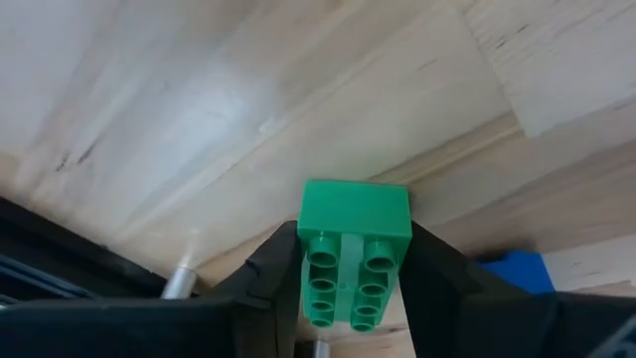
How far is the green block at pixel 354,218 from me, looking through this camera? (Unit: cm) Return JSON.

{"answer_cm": 9.2}

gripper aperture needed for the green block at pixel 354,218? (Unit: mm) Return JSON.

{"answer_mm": 28}

